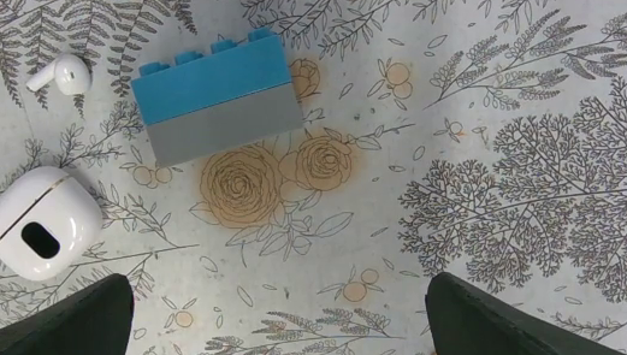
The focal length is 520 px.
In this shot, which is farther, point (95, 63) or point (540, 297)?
point (540, 297)

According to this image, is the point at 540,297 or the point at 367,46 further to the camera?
the point at 540,297

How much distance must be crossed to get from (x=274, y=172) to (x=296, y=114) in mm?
44

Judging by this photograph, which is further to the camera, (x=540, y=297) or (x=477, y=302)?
(x=540, y=297)

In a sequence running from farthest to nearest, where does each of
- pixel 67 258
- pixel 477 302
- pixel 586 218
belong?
pixel 586 218
pixel 67 258
pixel 477 302

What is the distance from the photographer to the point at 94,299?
0.377 feet

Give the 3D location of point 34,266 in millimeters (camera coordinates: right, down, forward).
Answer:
(-132, 42, 234)

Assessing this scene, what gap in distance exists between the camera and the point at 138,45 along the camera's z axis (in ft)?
0.788

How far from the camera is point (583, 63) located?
0.803 ft

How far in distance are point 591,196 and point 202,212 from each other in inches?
7.35

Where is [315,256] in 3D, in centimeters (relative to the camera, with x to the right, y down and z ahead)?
(0.1, 4.0, 25.8)

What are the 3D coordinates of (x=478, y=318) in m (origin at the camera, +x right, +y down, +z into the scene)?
(0.035, 0.030, 0.111)

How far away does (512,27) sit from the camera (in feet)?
0.793

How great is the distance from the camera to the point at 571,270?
0.261 metres

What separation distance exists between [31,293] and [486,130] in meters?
0.242

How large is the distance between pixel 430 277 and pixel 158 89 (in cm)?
15.6

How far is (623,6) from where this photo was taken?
24.1cm

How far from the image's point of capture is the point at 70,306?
0.358 feet

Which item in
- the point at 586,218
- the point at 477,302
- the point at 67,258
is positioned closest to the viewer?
the point at 477,302

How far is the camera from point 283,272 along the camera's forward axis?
0.259m

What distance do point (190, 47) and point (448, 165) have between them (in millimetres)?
132

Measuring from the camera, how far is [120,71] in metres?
0.242

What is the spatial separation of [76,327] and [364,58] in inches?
7.01
